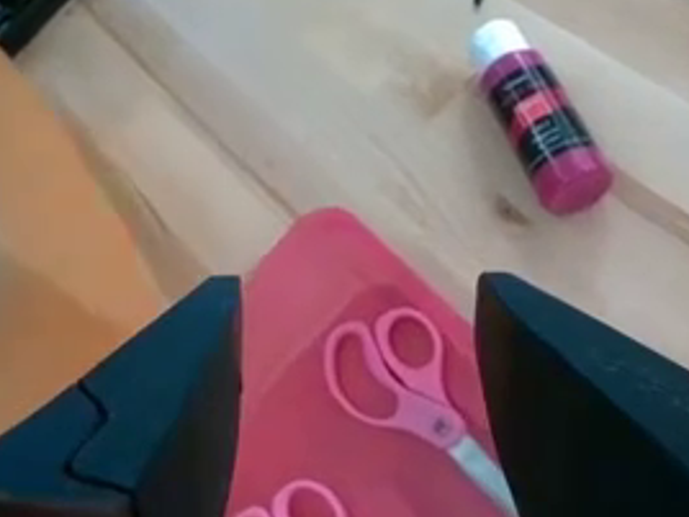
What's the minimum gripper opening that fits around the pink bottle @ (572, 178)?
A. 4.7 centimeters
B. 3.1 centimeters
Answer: B. 3.1 centimeters
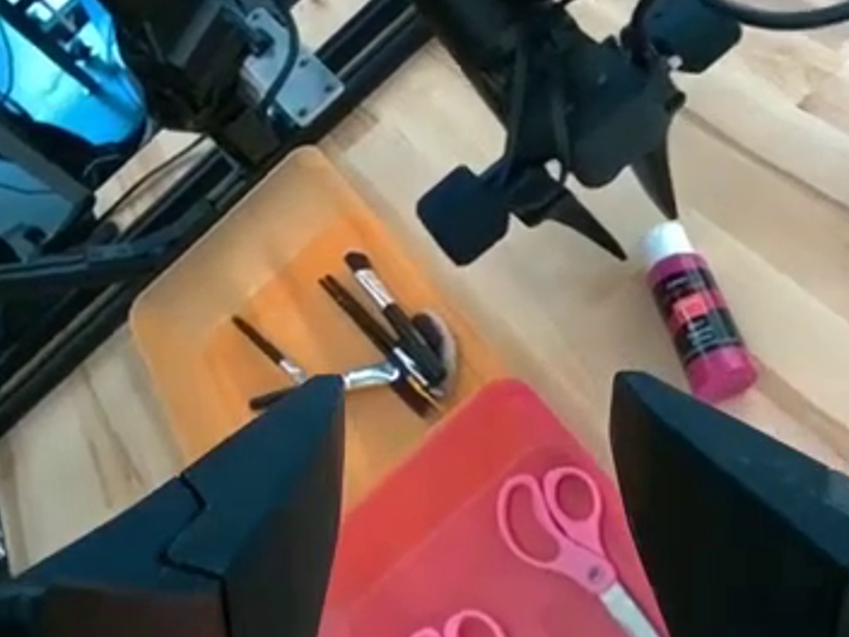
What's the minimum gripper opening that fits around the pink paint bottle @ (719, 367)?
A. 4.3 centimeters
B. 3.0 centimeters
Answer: B. 3.0 centimeters
